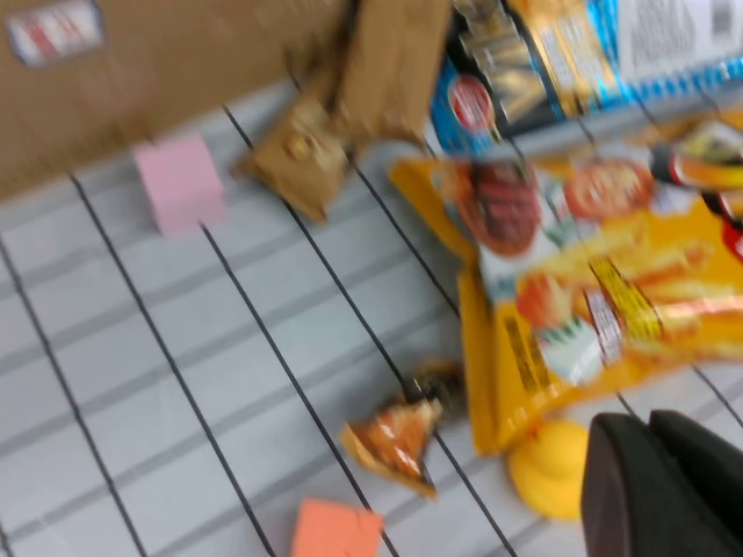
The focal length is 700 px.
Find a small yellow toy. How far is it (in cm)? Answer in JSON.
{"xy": [552, 464], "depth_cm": 32.4}
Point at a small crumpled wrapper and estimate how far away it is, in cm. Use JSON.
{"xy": [395, 441], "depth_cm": 31.9}
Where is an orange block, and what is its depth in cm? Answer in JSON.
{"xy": [337, 532], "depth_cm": 30.8}
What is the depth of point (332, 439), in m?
0.354
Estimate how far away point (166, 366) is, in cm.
36.3
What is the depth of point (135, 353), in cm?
36.4
